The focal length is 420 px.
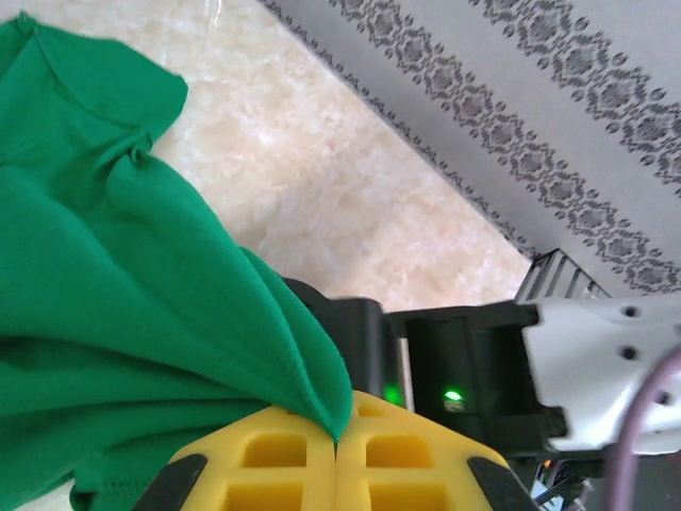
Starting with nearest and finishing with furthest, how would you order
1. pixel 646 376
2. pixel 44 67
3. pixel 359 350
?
pixel 359 350 → pixel 646 376 → pixel 44 67

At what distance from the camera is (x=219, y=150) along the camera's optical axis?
486 millimetres

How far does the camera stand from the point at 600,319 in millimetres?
176

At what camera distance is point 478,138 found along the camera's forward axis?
628 mm

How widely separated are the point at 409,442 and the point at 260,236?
0.399 metres

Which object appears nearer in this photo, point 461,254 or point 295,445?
point 295,445

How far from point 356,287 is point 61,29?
425 millimetres

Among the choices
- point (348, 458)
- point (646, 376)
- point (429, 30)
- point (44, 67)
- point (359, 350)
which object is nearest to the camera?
point (348, 458)

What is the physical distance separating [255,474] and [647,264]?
2.277 feet

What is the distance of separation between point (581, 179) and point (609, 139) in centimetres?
6.3

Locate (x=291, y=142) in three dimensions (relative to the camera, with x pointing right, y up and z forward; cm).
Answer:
(-5.4, 14.9, 53.6)

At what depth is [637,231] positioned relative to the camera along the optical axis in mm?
567

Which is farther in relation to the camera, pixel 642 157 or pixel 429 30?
pixel 429 30

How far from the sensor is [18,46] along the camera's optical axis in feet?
1.394

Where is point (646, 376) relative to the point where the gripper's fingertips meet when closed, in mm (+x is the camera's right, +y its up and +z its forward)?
(120, -11, 66)

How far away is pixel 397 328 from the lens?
8.80 inches

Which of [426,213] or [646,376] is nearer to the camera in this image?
[646,376]

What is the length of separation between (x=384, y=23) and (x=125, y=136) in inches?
16.01

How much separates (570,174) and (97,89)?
0.599 m

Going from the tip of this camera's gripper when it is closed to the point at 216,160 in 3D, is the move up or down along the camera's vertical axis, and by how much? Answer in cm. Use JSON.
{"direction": "up", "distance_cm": 14.7}

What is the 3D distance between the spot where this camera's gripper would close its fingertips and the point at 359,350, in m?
0.045

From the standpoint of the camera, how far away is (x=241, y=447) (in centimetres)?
6.8

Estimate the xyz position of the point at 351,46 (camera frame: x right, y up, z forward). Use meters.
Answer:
(0.029, 0.338, 0.663)

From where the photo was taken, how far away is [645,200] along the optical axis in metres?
0.539

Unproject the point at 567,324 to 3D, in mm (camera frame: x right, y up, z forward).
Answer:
(102, -28, 180)

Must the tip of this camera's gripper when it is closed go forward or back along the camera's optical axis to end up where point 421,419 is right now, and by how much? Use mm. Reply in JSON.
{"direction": "back", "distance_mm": 17}

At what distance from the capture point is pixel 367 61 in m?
0.661
